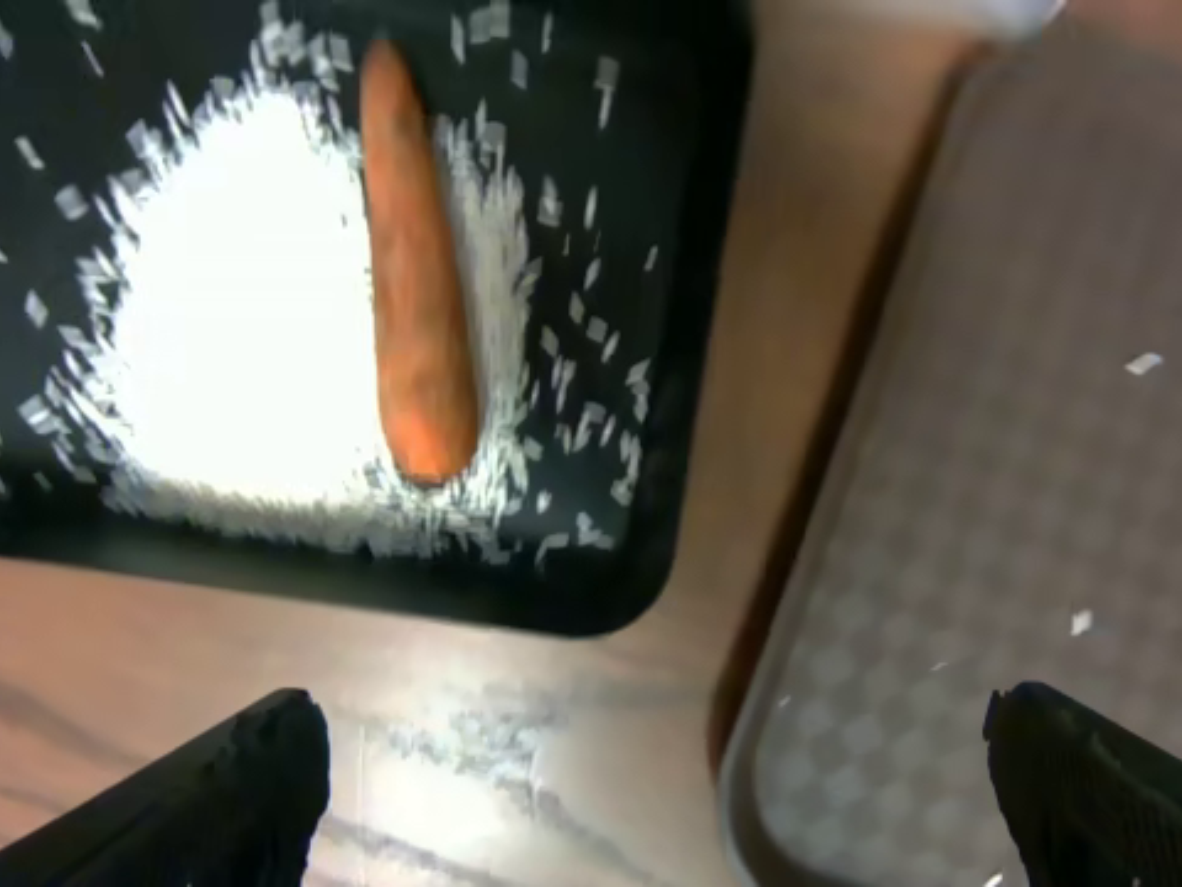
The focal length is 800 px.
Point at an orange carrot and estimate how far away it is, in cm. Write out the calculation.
Position in the image: (414, 259)
Endpoints: (374, 267), (457, 257)
Size in pixels = sqrt((457 - 374)^2 + (267 - 257)^2) = 84 px
Real size: about 2.3 cm
Distance from the camera = focal length * real size / size in pixels = 800 * 2.3 / 84 = 21.9 cm
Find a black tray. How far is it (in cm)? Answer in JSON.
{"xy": [688, 370], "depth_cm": 24.0}
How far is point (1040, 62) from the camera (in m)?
0.259
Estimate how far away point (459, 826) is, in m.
0.245
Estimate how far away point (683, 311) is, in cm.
24.4
